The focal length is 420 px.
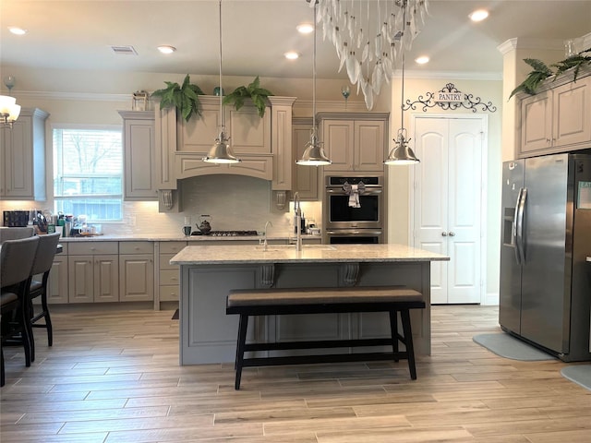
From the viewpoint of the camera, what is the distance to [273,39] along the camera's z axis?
439cm

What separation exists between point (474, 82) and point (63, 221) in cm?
552

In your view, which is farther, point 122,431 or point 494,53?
point 494,53

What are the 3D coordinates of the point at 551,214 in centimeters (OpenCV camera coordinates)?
(215, -6, 355)

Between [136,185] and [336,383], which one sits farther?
[136,185]

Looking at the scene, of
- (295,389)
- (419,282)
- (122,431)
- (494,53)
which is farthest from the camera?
(494,53)

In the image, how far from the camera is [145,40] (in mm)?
4434

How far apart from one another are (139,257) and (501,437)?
13.9ft

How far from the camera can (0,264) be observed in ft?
9.48

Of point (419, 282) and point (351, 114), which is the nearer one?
point (419, 282)

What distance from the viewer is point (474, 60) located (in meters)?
4.97

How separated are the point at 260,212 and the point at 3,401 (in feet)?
12.0

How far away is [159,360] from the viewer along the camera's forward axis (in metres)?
3.50

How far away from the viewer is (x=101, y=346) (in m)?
3.85

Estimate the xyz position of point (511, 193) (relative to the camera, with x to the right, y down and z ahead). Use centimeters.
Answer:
(209, -27, 411)

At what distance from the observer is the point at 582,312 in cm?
346

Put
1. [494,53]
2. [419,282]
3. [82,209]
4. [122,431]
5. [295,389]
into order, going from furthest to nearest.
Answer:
[82,209]
[494,53]
[419,282]
[295,389]
[122,431]

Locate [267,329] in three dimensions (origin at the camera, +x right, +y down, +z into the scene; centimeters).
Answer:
(-23, 88, 346)

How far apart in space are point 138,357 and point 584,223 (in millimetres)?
3844

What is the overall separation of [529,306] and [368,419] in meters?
2.16

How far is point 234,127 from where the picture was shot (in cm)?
541

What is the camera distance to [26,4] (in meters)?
3.63

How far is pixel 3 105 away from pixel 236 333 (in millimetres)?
2716
